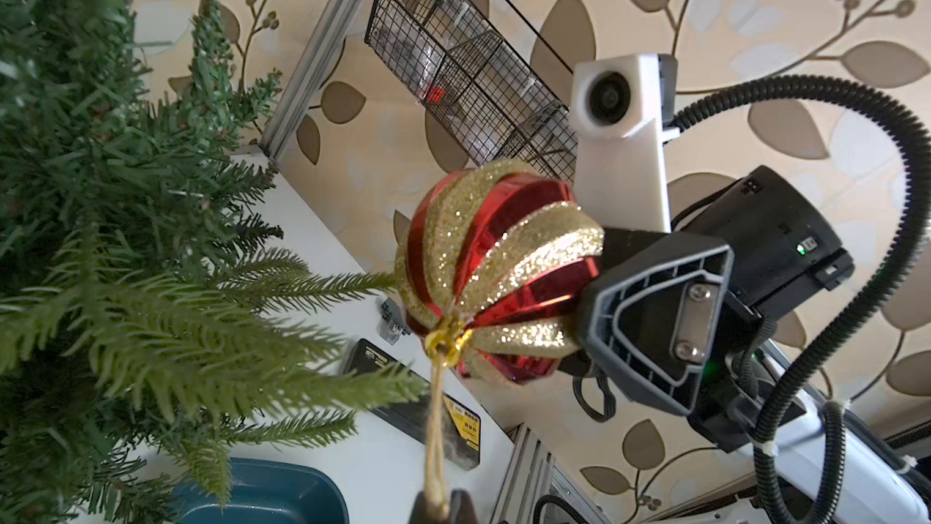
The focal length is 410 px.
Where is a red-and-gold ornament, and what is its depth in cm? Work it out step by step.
Position in the image: (500, 248)
Endpoints: (468, 374), (522, 162)
Size in the image = √((522 - 468)² + (374 - 162)²) = 219 px
Physical size ≈ 7.6 cm
Depth = focal length · physical size / size in the image = 410 · 7.6 / 219 = 14.2 cm
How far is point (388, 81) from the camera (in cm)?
71.4
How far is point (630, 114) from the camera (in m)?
0.205
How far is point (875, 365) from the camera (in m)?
0.571
